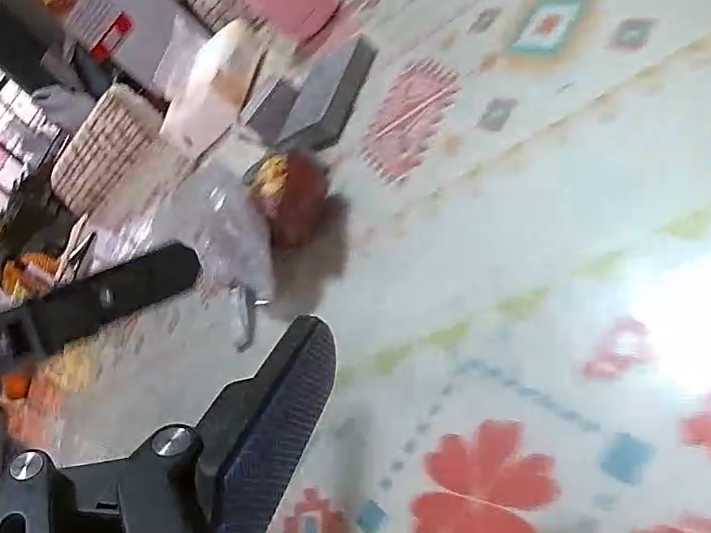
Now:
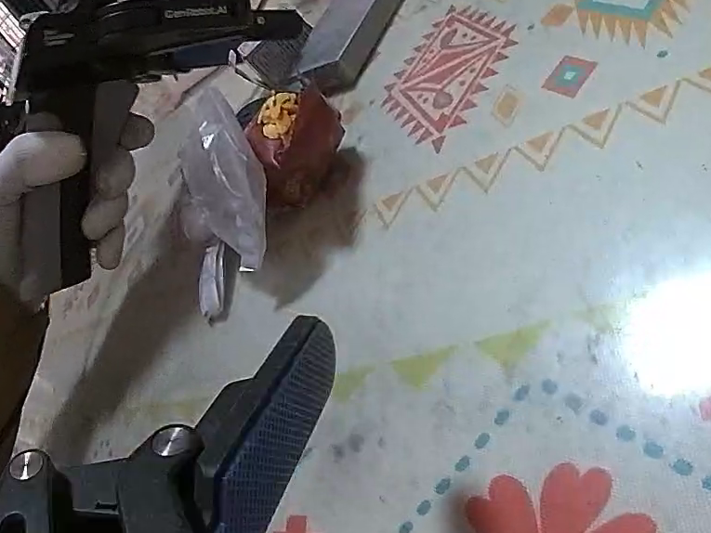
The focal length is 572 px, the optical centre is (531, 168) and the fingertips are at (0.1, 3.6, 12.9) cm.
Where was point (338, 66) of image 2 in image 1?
[321, 125]
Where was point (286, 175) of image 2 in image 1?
[284, 223]
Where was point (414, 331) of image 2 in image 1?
[386, 332]
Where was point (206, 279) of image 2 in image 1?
[233, 314]
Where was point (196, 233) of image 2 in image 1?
[220, 278]
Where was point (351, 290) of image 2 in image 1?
[342, 307]
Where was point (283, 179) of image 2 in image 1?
[282, 227]
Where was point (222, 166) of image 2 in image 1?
[232, 221]
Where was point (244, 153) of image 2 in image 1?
[249, 209]
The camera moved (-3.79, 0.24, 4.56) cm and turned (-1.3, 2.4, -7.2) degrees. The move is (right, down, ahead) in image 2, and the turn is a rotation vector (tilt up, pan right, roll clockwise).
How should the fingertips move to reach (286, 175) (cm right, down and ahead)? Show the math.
Same point in image 1: (284, 223)
Lens distortion: too large to triangulate
Estimated depth ≈ 21.7 cm
Right of the camera ≈ -9.9 cm
Down from the camera ≈ 0.3 cm
From the fingertips = (right, down, depth) − fingertips = (-9.9, 0.3, 21.7) − (0.1, 3.6, 12.9) = (-10.0, -3.3, 8.8) cm
Between the fingers? no
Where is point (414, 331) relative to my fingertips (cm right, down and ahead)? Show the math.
Same point in image 1: (386, 332)
Lens distortion: small
Without the rotation = (386, 332) rotated by (1.3, -2.4, 7.2) degrees = (342, 299)
Shift in x = 342 − 414 = -72 px
Pixels from centre = 342 − 531 = -189 px
Depth = (focal length × move right − pixels from centre × move ahead) ÷ shift = (572 × (-3.79) − (-189) × 4.56) ÷ (-72) = (-2167.88 − (-861.84)) ÷ (-72) = -1306.04 ÷ (-72) = 18.1 cm
Right of the camera ≈ -3.9 cm
Down from the camera ≈ 5.4 cm
From the fingertips = (right, down, depth) − fingertips = (-3.9, 5.4, 18.1) − (0.1, 3.6, 12.9) = (-4.0, 1.8, 5.2) cm
Between the fingers? no
